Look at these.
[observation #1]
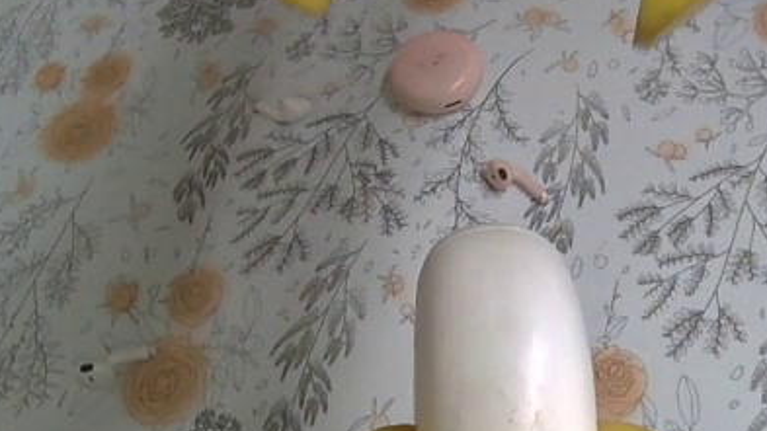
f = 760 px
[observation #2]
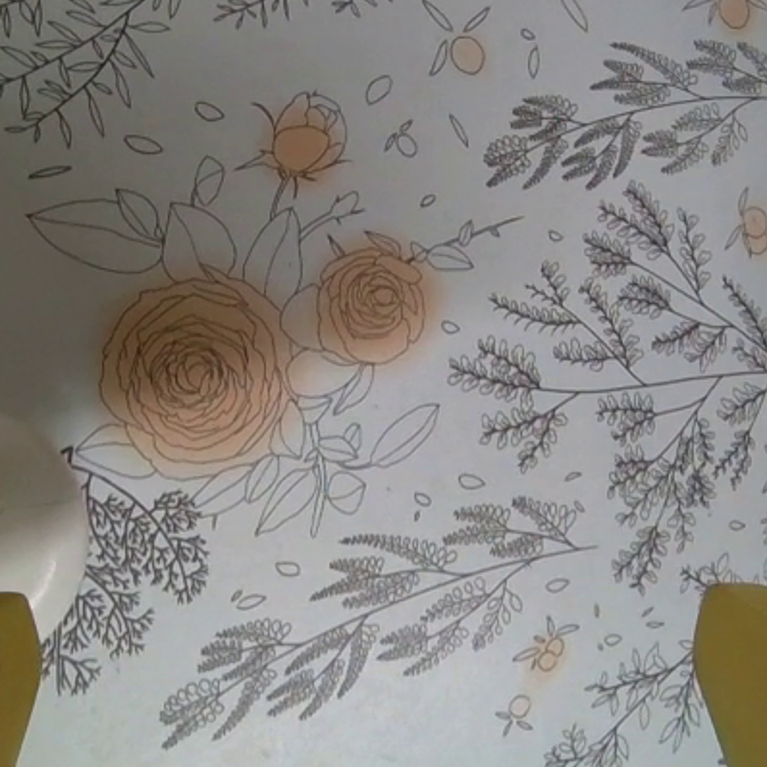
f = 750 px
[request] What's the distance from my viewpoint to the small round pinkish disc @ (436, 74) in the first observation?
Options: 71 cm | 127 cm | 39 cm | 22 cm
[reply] 39 cm
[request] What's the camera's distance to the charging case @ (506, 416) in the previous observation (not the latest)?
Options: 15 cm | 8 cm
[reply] 8 cm
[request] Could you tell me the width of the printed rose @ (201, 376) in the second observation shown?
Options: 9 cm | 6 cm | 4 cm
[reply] 4 cm
